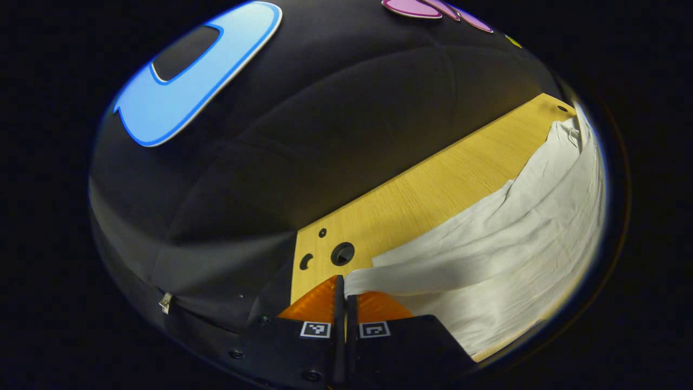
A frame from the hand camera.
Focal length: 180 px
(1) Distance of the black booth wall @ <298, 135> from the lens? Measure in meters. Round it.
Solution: about 0.22 m
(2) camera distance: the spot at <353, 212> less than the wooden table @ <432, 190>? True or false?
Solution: false
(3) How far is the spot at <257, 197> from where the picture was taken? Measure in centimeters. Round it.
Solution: about 30 cm
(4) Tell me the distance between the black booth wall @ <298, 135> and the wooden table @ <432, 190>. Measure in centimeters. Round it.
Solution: about 26 cm
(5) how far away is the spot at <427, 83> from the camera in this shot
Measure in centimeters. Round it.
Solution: about 18 cm
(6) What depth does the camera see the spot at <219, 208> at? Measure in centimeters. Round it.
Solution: about 28 cm
